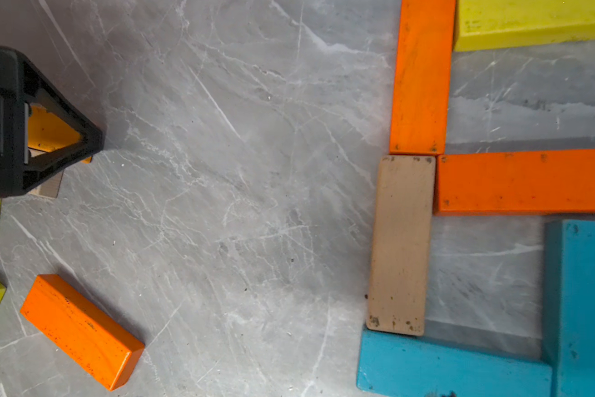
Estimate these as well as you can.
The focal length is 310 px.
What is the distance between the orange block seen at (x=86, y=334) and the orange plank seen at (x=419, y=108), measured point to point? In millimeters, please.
244 mm
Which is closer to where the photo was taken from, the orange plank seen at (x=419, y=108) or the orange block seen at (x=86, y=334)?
the orange plank
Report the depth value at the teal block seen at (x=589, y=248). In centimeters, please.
14.7 cm
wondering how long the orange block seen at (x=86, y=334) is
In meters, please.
0.092 m
